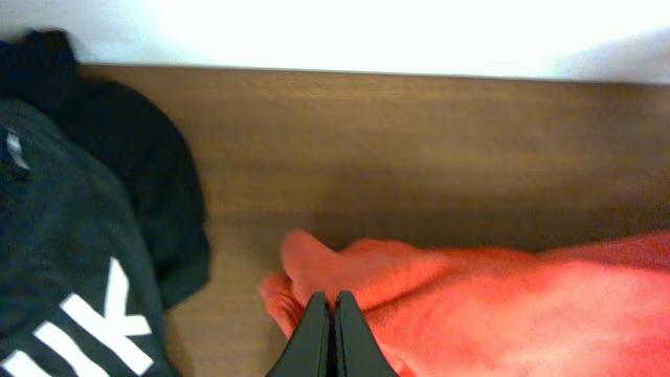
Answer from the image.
does the surface at (44, 87) exceed 50cm in distance from the camera
Yes or no?

no

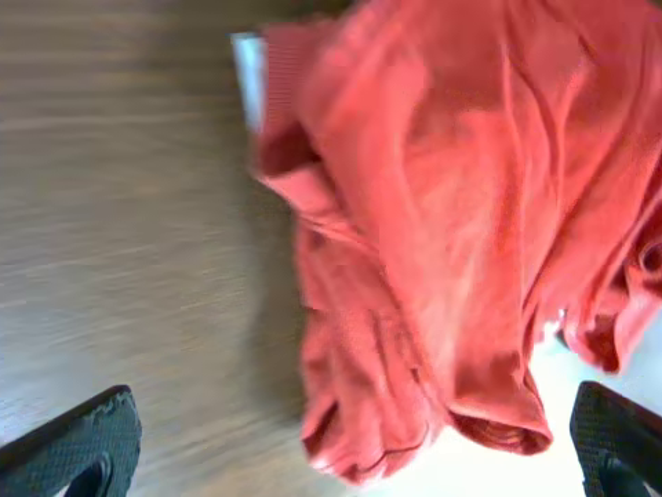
does the surface at (414, 470) exceed 20cm in distance from the camera
Yes or no?

yes

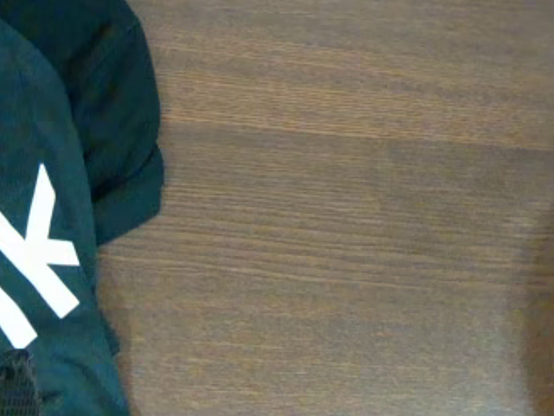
does the surface at (322, 241) exceed 30cm in distance from the camera
Yes or no?

yes

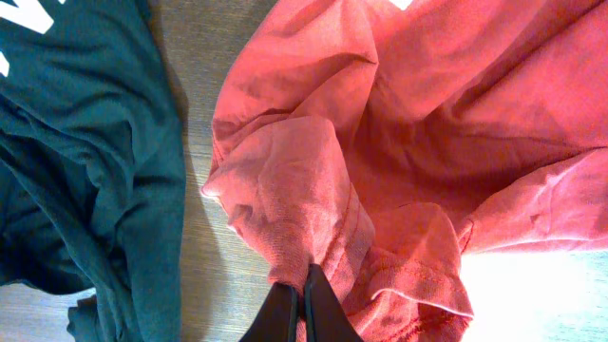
does the surface at (335, 77) exceed 10cm in distance from the camera
Yes or no?

yes

